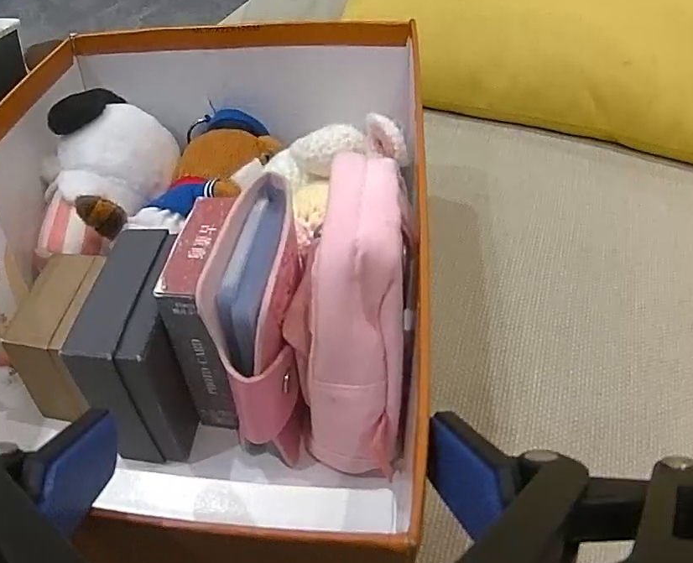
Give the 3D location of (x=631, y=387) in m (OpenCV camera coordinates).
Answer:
(0.126, 0.046, 0.253)

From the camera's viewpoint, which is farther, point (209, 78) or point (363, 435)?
point (209, 78)

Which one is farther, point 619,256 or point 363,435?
point 619,256

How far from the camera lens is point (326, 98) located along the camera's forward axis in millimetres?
318

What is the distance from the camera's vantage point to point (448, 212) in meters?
0.340

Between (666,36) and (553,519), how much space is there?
418mm

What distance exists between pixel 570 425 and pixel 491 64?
0.280m

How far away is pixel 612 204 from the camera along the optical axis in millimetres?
351

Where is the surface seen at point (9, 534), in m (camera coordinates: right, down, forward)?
(-0.041, 0.031, 0.064)

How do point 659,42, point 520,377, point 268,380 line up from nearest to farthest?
point 268,380 < point 520,377 < point 659,42

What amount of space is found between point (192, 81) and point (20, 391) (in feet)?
0.611

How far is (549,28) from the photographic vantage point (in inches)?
15.84

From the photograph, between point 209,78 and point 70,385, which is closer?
point 70,385

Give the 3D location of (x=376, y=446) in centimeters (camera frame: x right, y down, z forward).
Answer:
(1.1, 5.7, 21.1)

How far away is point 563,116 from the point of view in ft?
1.357

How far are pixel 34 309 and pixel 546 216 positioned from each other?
0.880ft

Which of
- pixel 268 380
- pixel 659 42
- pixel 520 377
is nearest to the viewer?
pixel 268 380

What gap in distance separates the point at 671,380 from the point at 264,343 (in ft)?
0.610

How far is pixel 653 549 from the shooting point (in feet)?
0.215

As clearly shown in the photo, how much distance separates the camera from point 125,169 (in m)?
0.276

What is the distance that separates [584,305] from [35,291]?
9.85 inches

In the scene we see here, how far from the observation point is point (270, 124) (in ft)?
1.079

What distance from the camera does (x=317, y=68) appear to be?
0.310 metres
